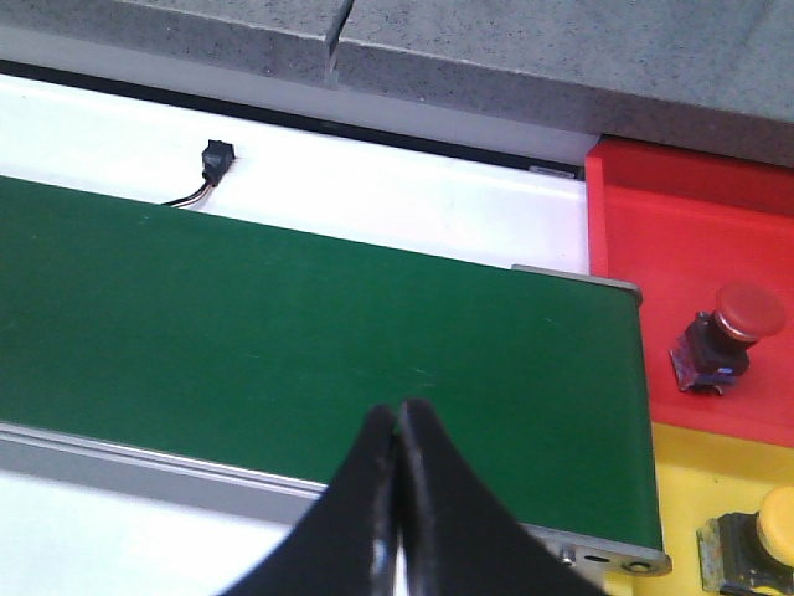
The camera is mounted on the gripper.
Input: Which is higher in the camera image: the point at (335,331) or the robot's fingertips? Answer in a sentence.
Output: The point at (335,331) is higher in the camera image.
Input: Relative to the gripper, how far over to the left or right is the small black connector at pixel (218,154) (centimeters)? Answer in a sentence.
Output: The TCP must translate sideways to align with the small black connector at pixel (218,154), by 14.6 cm left.
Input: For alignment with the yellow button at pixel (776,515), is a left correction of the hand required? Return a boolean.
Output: False
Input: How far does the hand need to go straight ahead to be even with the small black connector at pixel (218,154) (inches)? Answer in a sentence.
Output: The approach-axis offset between the TCP and the small black connector at pixel (218,154) is 15.7 in.
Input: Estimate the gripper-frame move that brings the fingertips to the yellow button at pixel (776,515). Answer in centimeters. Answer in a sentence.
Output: In the end effector's frame, the offset from the fingertips to the yellow button at pixel (776,515) is 17.2 cm right, 12.8 cm down and 13.1 cm forward.
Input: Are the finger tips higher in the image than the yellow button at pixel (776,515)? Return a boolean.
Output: True.
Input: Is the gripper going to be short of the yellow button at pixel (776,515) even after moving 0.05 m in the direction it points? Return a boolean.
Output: True
